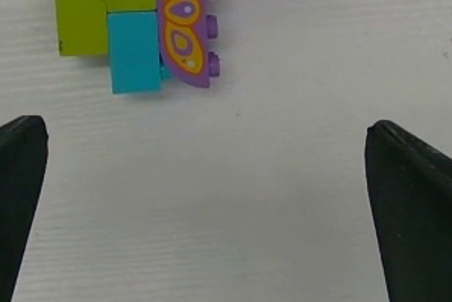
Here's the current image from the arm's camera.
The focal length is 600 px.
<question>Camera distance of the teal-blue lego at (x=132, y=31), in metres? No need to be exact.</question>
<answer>In this image, the depth of the teal-blue lego at (x=132, y=31) is roughly 0.23m.</answer>
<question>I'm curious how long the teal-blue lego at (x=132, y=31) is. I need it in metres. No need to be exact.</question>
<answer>The object referred to as the teal-blue lego at (x=132, y=31) is roughly 0.03m long.</answer>
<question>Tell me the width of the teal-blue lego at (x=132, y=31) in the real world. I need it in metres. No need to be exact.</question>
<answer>The teal-blue lego at (x=132, y=31) is roughly 0.02m across.</answer>
